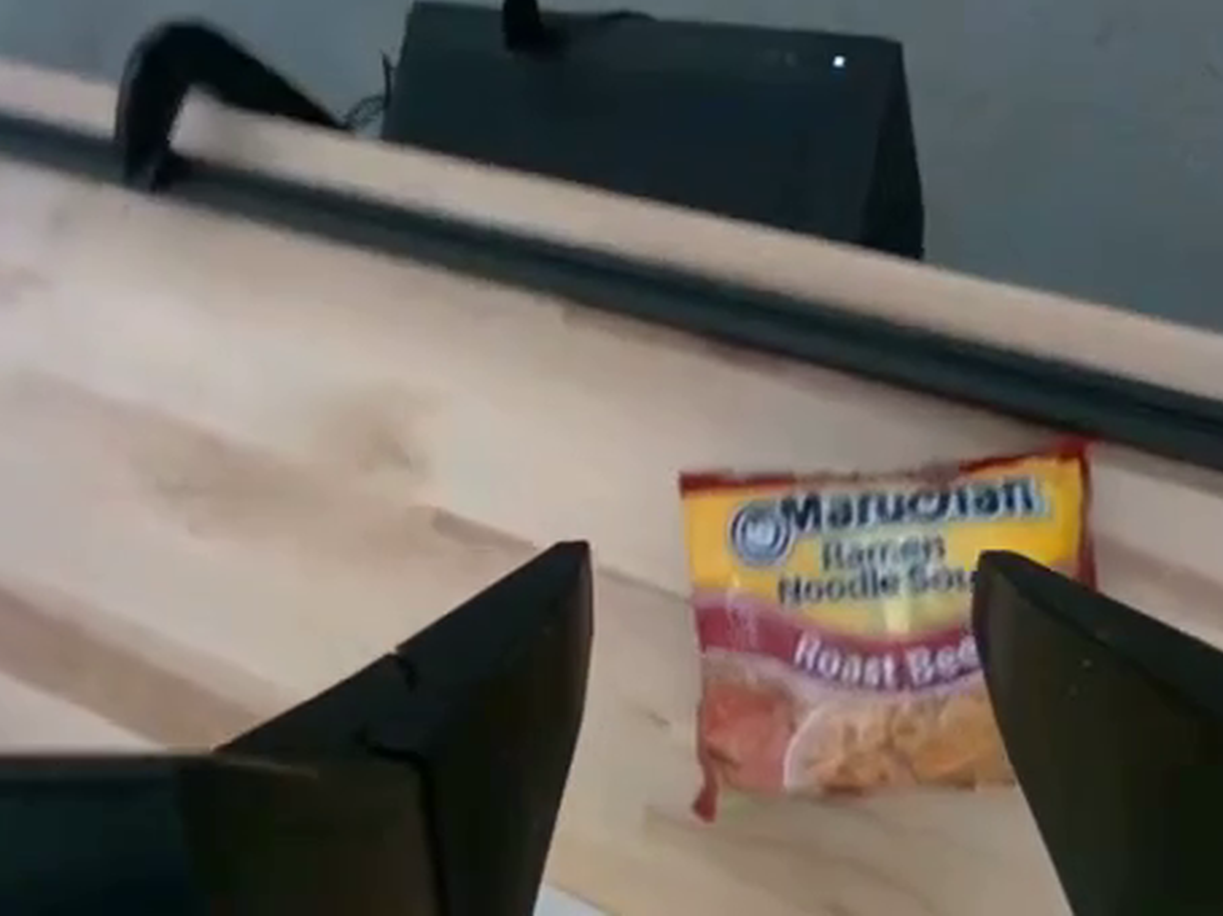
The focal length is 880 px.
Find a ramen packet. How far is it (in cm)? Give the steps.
Position in the image: (847, 709)
Endpoints: (877, 475), (903, 784)
Apparent span = sqrt((903 - 877)^2 + (784 - 475)^2) = 310 px
True span: about 9.5 cm
Depth = focal length * true span / apparent span = 880 * 9.5 / 310 = 27.0 cm
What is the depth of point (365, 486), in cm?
36.1
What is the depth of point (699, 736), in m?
0.295
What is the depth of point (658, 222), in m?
0.337
